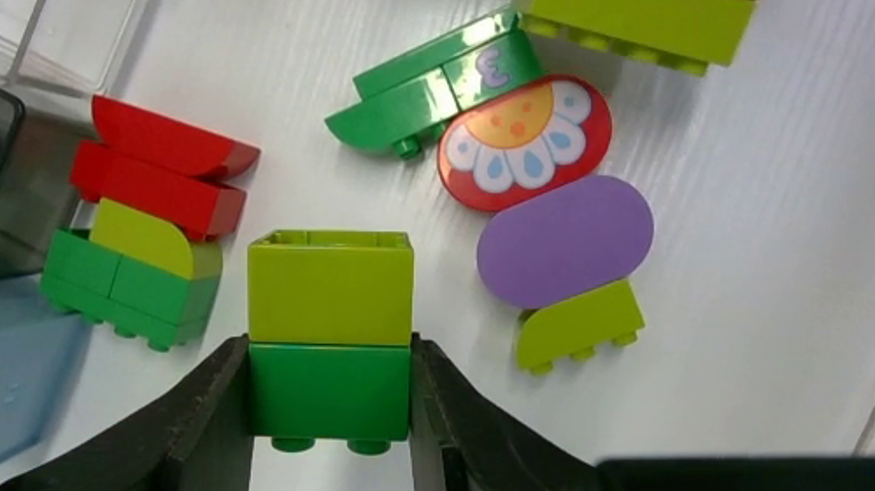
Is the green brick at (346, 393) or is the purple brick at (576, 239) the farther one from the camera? The purple brick.
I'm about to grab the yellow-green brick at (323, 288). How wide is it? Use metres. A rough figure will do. 0.03 metres.
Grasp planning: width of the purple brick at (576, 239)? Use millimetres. 38 millimetres.
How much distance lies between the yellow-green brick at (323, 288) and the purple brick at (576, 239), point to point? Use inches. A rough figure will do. 6 inches.
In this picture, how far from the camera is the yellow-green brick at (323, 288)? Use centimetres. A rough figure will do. 13 centimetres.
